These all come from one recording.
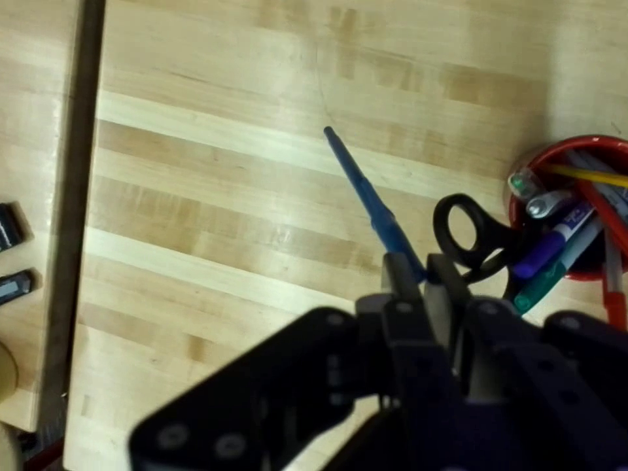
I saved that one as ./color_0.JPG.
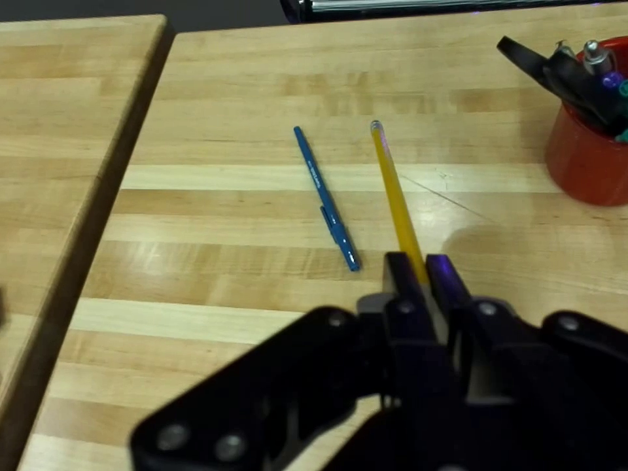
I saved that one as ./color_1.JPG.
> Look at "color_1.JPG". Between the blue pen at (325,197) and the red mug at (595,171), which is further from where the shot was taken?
the blue pen
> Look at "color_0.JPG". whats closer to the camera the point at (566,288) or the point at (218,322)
the point at (566,288)
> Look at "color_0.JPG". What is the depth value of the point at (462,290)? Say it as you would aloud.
fourteen centimetres
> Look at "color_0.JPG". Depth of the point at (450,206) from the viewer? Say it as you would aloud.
twenty-six centimetres
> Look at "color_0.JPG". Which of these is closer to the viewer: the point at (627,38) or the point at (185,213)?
the point at (627,38)
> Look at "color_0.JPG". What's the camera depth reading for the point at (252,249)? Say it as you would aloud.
forty-three centimetres
